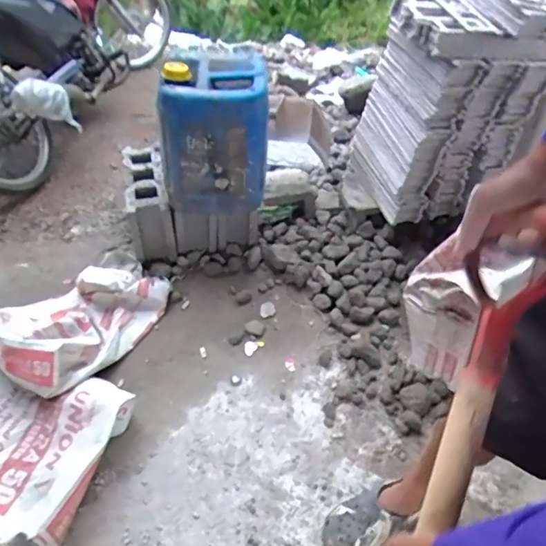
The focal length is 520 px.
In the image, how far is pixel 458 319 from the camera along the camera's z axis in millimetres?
1295

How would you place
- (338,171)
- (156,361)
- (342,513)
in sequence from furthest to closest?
1. (338,171)
2. (156,361)
3. (342,513)

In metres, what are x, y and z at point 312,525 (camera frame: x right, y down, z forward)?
(0.084, 0.531, 1.102)

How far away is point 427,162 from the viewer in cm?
149.7

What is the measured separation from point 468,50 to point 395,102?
1.011 feet

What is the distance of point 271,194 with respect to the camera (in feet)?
5.777

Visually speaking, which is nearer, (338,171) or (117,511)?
(117,511)

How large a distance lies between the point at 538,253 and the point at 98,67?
2.608m

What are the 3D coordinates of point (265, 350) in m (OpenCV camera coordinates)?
(-0.022, 0.213, 1.454)

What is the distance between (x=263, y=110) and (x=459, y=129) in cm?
55.1

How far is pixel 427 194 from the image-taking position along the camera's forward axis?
5.249ft

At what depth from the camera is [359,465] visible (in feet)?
3.948

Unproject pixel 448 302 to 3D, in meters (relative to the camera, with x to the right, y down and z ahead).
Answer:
(0.425, 0.071, 1.267)

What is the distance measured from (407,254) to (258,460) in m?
0.807

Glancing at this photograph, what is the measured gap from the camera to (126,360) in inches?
55.38

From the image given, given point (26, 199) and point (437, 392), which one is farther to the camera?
point (26, 199)

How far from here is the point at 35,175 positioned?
2254mm

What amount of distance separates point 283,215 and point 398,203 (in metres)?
0.397

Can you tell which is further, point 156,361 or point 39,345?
point 156,361

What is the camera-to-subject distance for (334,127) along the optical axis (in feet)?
8.037

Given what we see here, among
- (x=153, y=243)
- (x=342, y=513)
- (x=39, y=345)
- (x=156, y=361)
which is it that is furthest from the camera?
(x=153, y=243)

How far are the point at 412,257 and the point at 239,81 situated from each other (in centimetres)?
74.6

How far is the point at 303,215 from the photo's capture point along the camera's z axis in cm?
179.0
